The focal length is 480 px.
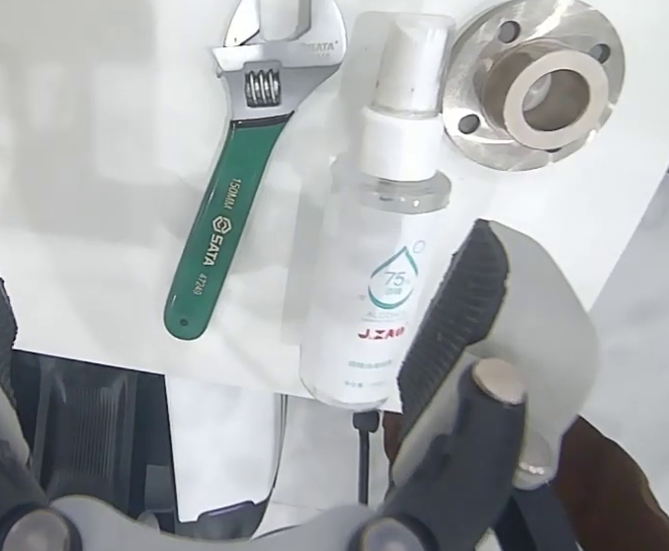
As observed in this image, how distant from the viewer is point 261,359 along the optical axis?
0.755ft

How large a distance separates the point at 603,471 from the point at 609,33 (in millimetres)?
740

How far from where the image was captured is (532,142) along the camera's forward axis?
0.153 metres

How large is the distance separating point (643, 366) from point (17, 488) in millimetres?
1253

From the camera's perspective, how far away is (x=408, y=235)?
6.00 inches

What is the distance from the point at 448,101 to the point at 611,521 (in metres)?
0.713

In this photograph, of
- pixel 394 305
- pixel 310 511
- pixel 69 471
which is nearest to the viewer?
pixel 394 305

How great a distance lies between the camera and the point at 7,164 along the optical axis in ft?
0.550

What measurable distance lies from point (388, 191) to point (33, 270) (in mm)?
162

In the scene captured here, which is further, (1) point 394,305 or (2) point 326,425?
(2) point 326,425

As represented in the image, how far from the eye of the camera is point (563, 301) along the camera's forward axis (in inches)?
3.75

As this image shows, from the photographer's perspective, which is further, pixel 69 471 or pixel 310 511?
pixel 310 511

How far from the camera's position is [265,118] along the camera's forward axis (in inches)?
6.27

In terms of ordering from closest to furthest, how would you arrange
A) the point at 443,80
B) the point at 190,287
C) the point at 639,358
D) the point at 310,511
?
1. the point at 443,80
2. the point at 190,287
3. the point at 639,358
4. the point at 310,511

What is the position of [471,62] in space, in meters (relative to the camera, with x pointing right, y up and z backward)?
(0.043, 0.067, -0.154)

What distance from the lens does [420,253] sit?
6.22 inches

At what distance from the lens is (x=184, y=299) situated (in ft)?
0.648

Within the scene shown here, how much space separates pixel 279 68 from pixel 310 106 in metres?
0.019

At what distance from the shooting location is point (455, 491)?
74mm

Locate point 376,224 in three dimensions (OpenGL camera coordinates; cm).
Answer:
(1.2, 1.6, -15.0)

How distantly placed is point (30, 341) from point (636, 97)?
27.5cm

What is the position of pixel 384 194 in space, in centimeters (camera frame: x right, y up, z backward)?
(1.4, 2.5, -14.9)
